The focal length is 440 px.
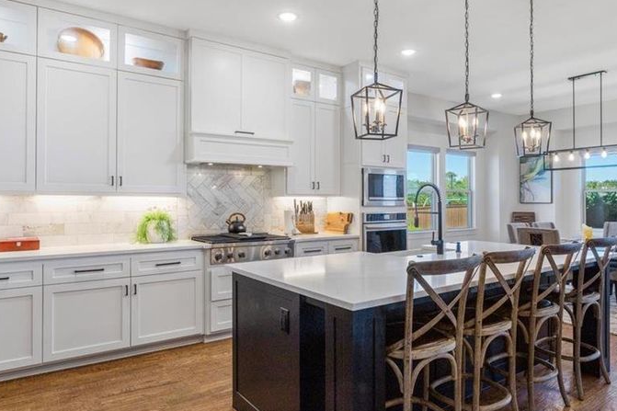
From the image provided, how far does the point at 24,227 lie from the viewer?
12.4 ft

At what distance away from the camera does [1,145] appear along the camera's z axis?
3.43 m

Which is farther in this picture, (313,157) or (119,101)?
(313,157)

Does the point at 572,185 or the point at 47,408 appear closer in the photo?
the point at 47,408

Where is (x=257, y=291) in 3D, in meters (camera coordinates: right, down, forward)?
(-0.28, 0.48, 2.48)

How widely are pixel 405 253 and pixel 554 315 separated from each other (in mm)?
1048

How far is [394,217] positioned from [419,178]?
168 cm

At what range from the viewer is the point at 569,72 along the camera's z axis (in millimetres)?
5426

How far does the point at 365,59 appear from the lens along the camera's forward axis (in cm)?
504

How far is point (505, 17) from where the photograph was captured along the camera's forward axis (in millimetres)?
3838

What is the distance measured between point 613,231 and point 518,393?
4.67 m

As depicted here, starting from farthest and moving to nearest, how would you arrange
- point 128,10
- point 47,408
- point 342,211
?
point 342,211
point 128,10
point 47,408

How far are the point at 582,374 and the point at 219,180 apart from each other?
3667mm

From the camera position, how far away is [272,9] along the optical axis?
3.74 meters

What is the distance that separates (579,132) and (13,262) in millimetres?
8108

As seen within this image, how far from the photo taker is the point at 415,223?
6785mm

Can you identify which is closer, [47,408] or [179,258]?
[47,408]

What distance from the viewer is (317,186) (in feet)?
16.8

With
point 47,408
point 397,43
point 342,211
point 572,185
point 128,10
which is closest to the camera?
point 47,408

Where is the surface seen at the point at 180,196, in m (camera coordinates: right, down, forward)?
(-1.26, -0.09, 4.38)

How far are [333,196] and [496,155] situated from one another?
151 inches

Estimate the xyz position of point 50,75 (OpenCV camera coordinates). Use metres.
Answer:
(-2.09, -1.05, 3.61)

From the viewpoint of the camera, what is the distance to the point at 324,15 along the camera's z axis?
3827 mm
